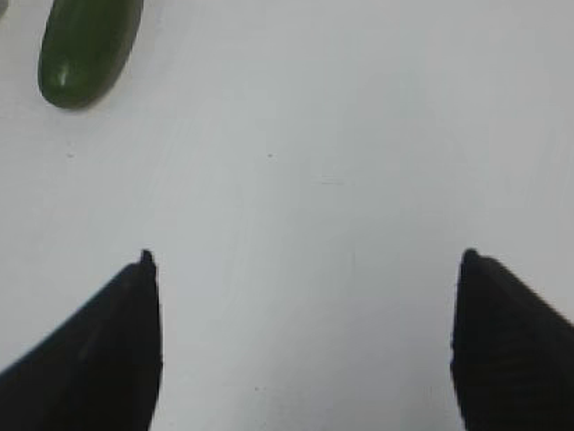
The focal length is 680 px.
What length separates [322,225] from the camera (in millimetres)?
378

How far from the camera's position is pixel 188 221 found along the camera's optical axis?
0.38m

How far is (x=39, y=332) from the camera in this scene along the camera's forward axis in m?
0.35

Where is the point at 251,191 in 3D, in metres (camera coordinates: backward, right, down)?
(-0.390, -0.020, -0.014)

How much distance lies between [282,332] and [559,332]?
26.3 cm

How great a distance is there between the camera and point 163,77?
17.02 inches

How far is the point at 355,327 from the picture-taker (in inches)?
13.77

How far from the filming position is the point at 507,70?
1.407 feet

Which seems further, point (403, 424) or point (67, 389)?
point (403, 424)

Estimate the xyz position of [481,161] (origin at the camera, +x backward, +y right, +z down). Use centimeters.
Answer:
(-39.6, 11.4, -3.2)

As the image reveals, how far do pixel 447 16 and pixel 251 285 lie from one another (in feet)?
0.76

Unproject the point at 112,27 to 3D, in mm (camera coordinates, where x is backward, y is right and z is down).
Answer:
(-424, -109, -117)

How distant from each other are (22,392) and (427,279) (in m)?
0.30

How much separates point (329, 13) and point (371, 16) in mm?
29

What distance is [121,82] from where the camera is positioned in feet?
1.41

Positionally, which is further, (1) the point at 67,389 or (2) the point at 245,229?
(2) the point at 245,229

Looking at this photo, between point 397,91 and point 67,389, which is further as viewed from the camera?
point 397,91

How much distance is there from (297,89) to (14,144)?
6.73 inches

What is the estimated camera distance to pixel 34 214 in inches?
15.17

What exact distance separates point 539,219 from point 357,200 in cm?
10.1

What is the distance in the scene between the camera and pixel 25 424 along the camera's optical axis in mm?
74
